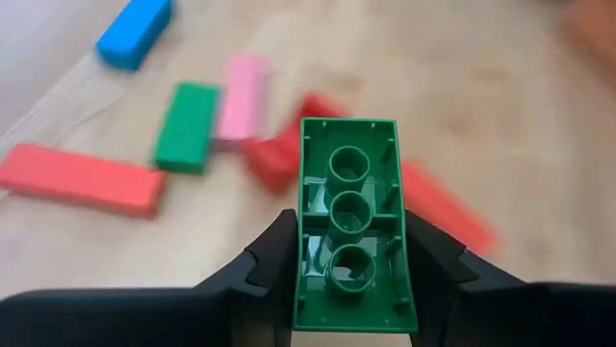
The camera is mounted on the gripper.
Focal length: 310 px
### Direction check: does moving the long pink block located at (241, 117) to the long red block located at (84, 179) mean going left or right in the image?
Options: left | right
left

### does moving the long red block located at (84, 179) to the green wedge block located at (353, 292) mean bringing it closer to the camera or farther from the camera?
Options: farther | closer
closer

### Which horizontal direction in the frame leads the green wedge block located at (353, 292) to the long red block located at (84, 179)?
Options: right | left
left

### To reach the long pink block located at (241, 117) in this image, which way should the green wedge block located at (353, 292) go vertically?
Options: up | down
up

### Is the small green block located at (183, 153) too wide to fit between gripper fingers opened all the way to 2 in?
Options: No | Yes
No

